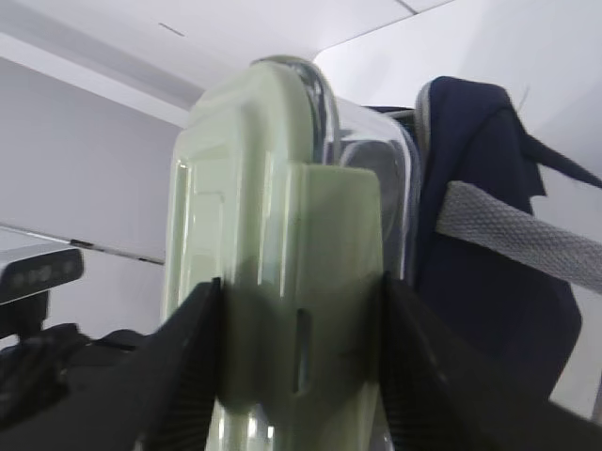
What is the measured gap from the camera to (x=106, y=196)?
1.111m

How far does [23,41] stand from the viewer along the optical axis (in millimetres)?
893

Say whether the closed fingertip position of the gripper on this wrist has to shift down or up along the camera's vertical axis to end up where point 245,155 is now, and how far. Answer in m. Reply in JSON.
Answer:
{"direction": "up", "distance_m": 0.038}

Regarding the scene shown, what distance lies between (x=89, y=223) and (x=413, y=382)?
3.741 feet

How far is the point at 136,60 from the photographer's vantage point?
2.934ft

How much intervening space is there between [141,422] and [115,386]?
1.3cm

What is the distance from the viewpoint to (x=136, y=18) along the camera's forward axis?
721mm

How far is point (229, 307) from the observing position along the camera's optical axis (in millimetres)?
110

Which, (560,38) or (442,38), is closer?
(560,38)

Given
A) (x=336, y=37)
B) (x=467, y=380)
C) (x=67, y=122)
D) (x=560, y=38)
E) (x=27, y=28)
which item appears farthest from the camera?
(x=67, y=122)

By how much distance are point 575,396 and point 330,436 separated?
0.275m

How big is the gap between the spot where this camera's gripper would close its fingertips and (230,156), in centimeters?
4.3

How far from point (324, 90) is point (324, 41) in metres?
0.600

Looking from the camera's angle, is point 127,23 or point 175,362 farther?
point 127,23

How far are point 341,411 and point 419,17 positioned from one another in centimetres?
55.6

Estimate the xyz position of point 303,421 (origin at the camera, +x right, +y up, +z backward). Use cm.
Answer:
(0.0, -4.5, -9.8)

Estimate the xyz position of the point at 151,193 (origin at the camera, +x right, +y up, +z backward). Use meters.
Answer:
(-0.381, 0.038, -1.166)

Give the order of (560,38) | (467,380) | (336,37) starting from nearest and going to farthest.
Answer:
(467,380), (560,38), (336,37)

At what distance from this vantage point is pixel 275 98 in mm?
111

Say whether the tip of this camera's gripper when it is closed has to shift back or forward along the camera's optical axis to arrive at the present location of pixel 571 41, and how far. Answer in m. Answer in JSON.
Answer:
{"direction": "forward", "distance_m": 0.267}

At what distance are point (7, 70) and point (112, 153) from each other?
264 mm

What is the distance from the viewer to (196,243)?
144 millimetres

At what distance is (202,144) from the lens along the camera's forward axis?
0.146 meters

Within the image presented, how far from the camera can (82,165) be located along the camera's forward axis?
3.534ft

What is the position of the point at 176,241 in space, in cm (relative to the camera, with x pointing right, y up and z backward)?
(-4.4, -1.2, -16.2)

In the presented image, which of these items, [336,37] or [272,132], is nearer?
[272,132]

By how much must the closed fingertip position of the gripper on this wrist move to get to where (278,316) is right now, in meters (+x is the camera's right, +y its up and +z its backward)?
(-0.004, 0.002, 0.021)
